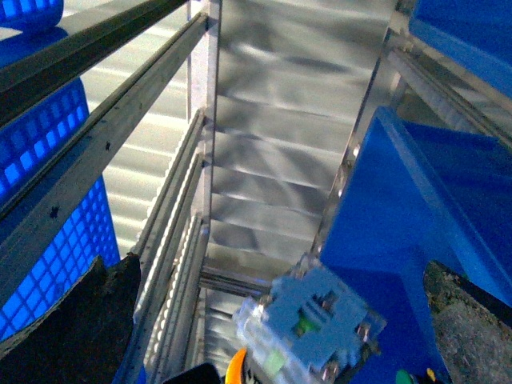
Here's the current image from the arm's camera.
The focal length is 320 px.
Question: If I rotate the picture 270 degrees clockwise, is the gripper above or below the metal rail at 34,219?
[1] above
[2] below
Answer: [1] above

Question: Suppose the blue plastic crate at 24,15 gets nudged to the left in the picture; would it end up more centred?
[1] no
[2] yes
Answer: [1] no

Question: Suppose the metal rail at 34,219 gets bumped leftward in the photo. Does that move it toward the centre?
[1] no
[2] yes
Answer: [1] no

